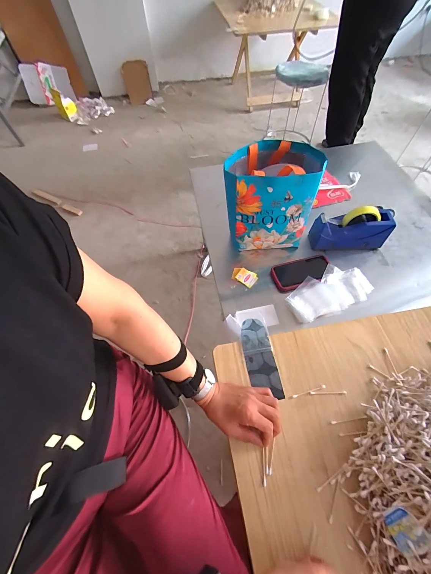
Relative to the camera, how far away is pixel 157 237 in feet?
4.924

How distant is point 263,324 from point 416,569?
0.414m

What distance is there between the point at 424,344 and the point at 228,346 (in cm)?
44.2

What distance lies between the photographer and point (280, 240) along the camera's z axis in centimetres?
74.0

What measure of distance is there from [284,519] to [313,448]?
0.120 m

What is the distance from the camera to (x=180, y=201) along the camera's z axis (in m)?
1.687

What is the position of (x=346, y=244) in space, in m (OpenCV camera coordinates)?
(0.395, -0.127, 0.751)

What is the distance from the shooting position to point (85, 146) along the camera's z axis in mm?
2100

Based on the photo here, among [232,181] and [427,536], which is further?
[232,181]

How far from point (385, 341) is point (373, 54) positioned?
157.8cm

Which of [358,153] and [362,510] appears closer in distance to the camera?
[362,510]

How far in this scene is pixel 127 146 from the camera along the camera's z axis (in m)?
2.027

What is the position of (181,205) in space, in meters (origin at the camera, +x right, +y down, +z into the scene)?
(-0.228, -0.543, 1.661)

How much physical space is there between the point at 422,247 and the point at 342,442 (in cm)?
66.8

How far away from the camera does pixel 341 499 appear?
42.0cm

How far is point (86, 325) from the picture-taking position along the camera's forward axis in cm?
29.3

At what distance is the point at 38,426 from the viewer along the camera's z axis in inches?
8.04

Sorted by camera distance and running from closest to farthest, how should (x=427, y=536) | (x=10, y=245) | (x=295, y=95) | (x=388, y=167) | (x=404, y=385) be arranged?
(x=10, y=245) < (x=427, y=536) < (x=404, y=385) < (x=388, y=167) < (x=295, y=95)

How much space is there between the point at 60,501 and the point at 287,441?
1.182 ft

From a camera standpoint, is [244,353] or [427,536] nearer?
[427,536]

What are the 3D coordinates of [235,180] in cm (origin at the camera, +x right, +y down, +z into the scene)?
(4.8, -25.5, 59.7)

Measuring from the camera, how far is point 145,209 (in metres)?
1.788

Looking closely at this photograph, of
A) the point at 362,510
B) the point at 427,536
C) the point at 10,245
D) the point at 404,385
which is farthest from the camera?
the point at 404,385
